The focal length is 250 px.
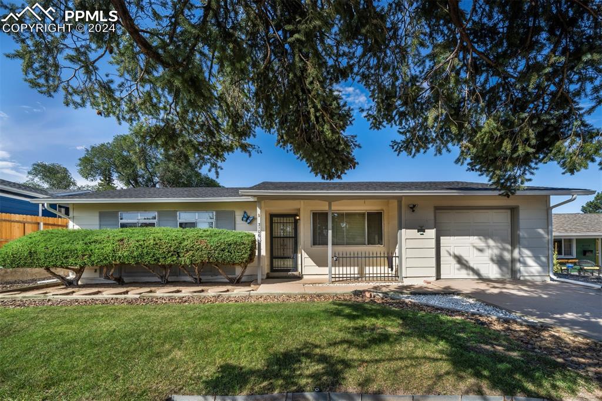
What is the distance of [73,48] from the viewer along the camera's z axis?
12.9ft

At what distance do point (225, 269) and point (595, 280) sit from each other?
12599 millimetres

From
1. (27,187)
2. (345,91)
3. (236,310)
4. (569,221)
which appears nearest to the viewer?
(345,91)

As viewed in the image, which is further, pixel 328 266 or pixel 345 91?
pixel 328 266

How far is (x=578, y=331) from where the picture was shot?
403cm

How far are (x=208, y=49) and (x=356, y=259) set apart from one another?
7.39 m

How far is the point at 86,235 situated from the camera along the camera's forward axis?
7.36 meters

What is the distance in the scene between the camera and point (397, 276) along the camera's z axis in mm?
8352

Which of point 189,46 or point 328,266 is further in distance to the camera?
point 328,266

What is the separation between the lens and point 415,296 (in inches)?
245

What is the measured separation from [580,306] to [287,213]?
7741 millimetres

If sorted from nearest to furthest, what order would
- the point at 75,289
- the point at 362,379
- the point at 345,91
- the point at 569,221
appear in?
the point at 362,379 → the point at 345,91 → the point at 75,289 → the point at 569,221

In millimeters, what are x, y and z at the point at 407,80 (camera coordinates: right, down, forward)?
(1832, -2064, 4297)

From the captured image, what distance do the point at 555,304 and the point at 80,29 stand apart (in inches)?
401

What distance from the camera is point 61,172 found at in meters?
33.1

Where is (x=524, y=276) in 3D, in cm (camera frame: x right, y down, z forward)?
(702, 240, 788)

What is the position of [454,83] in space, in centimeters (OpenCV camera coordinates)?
(233, -177, 380)

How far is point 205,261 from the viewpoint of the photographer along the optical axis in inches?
289

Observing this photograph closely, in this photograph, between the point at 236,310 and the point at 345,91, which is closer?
the point at 345,91

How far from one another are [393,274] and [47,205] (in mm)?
12212

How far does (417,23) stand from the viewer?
4051 mm

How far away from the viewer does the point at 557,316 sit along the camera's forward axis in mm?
4734

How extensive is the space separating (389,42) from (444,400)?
485 centimetres
